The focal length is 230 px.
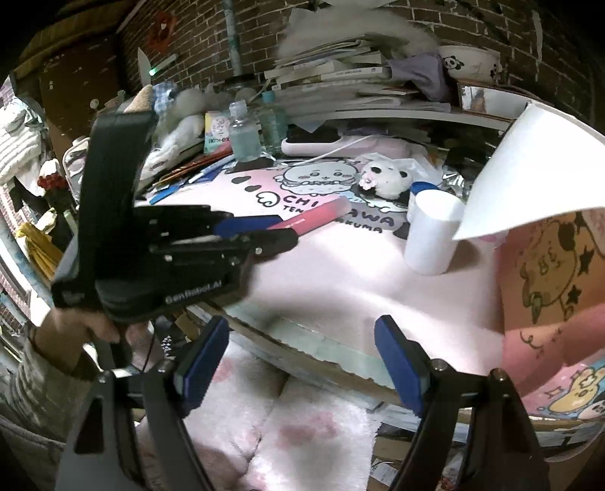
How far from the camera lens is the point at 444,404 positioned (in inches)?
2.02

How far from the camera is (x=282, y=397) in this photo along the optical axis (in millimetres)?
278

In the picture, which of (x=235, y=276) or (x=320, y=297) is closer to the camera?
(x=235, y=276)

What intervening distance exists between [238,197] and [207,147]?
0.211 metres

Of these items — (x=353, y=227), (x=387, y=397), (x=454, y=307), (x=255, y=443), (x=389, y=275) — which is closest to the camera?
(x=387, y=397)

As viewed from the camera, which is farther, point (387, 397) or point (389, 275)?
point (389, 275)

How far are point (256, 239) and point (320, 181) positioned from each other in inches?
6.10

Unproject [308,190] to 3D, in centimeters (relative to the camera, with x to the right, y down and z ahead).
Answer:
(0.7, -7.7, 26.6)

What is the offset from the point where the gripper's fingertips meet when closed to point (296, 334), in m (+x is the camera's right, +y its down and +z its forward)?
(-0.005, 0.012, 0.009)

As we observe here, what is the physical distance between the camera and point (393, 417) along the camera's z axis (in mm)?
176

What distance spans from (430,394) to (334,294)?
101 mm

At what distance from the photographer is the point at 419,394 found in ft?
0.205

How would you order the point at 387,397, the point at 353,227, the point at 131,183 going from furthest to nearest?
1. the point at 353,227
2. the point at 387,397
3. the point at 131,183

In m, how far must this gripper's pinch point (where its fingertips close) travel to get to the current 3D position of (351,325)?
0.031

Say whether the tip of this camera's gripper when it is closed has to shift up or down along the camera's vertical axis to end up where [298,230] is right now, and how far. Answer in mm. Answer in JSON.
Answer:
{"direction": "up", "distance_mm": 58}

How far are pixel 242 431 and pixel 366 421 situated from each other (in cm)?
16.6

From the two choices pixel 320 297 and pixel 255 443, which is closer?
pixel 320 297

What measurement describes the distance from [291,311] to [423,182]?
161mm

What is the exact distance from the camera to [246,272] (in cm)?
18.2

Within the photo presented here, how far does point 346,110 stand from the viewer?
30.7cm

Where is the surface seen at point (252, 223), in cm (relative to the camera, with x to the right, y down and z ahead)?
(-4.1, -2.7, 18.5)

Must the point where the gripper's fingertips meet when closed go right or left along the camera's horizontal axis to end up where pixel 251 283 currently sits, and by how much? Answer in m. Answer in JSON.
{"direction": "left", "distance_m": 0.040}

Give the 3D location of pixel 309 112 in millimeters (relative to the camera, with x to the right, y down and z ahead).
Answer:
(12, -242, 336)

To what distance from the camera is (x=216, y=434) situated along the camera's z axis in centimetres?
22.1

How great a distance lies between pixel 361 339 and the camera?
13.0 cm

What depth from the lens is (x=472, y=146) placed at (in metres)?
0.264

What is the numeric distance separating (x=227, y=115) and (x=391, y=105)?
29.9 centimetres
